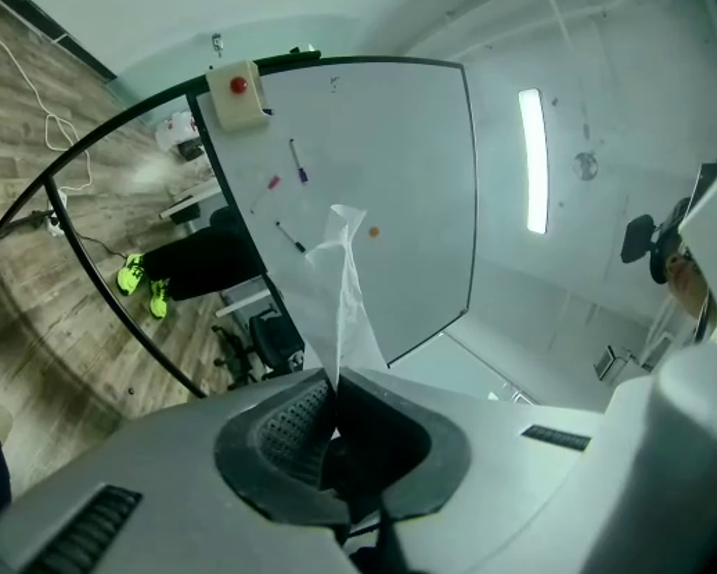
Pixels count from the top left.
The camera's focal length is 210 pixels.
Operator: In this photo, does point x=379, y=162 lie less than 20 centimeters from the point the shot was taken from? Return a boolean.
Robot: False
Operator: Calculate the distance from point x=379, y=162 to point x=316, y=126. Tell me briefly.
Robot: Roughly 21 centimeters.
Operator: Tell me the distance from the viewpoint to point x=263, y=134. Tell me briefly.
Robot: I'd estimate 38 centimeters.
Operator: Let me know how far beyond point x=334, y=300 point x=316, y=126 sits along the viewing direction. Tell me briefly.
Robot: By about 31 centimeters.
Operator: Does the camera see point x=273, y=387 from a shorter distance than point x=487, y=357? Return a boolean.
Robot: True
